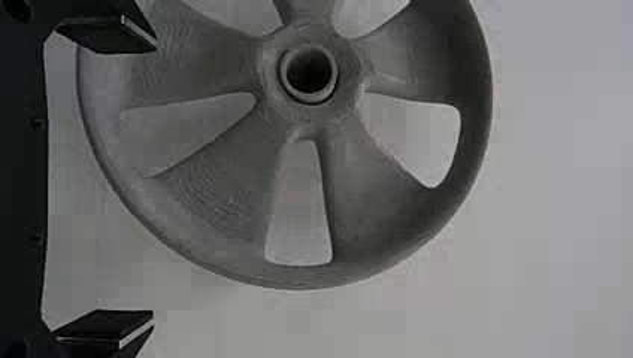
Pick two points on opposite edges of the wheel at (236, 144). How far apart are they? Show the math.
Physical size ≈ 26.9 cm
Edge pixels: (91, 144), (485, 144)
Apparent size = 485 − 91 = 394 px
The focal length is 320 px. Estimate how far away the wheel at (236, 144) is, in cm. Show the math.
Distance = focal length × physical size / apparent size = 320 × 26.9 / 394 = 21.8 cm
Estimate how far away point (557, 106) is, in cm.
34.8
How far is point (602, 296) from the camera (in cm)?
33.4
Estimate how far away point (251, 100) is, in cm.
32.8
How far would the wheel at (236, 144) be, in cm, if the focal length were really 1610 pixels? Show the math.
Distance = focal length × physical size / apparent size = 1610 × 26.9 / 394 = 109.9 cm
